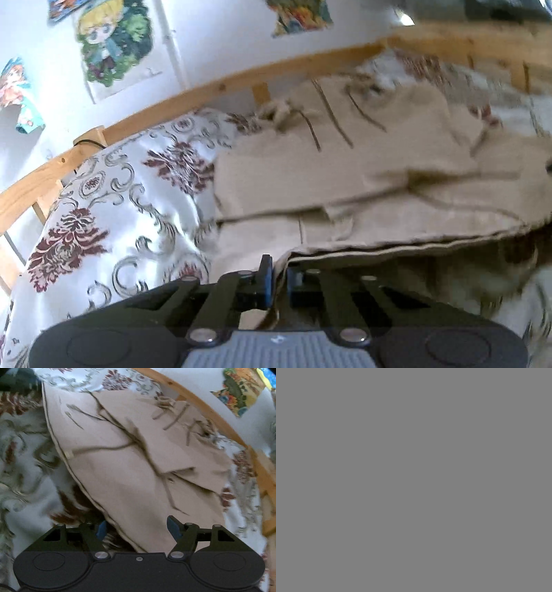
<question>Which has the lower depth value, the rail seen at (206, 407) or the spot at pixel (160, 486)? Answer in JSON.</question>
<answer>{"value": "spot at pixel (160, 486)"}</answer>
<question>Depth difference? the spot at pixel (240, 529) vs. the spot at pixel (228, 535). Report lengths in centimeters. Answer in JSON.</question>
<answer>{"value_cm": 14.0}</answer>
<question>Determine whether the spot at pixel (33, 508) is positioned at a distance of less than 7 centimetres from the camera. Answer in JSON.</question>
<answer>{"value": false}</answer>
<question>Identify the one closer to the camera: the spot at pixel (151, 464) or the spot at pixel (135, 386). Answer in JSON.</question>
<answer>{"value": "spot at pixel (151, 464)"}</answer>
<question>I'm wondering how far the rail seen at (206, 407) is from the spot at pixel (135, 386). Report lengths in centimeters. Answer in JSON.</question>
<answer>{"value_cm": 39.5}</answer>
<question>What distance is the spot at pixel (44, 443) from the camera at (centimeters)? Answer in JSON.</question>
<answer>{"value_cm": 15.7}</answer>
